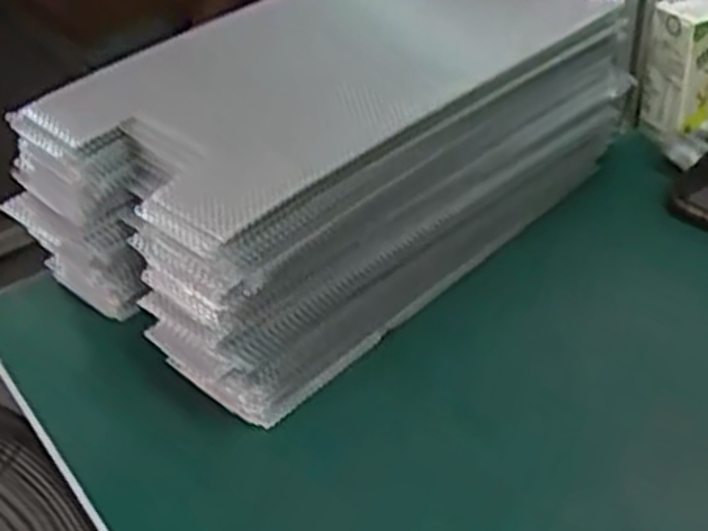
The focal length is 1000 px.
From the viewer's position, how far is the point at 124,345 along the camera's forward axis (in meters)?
0.618

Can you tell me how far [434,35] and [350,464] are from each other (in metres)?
0.390

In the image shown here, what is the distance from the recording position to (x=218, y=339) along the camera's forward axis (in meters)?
0.518

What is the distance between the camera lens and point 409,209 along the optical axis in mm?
587

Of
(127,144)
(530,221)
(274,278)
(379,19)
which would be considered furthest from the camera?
(379,19)

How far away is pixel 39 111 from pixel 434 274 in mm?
263

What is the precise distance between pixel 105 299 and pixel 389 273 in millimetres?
184

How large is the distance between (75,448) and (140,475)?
0.053m

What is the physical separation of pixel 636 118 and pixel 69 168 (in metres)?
0.421

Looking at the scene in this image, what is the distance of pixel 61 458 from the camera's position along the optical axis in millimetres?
586

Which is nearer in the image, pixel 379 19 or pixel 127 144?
pixel 127 144

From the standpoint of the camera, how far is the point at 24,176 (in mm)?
609

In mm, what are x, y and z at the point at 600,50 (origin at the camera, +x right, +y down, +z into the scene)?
(162, -140, 657)

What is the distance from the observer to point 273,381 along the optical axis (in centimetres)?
55.4

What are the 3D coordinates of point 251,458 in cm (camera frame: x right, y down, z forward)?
(-5.7, 10.6, 54.9)

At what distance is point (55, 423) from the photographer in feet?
1.973

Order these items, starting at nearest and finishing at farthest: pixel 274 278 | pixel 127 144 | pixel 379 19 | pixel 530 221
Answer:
pixel 274 278 → pixel 127 144 → pixel 530 221 → pixel 379 19

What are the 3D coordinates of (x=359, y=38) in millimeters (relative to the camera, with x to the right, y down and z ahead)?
(4, -172, 761)

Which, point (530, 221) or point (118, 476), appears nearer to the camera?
point (118, 476)

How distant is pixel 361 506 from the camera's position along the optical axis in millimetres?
519

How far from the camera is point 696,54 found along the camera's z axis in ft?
2.269

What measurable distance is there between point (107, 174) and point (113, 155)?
0.012 m
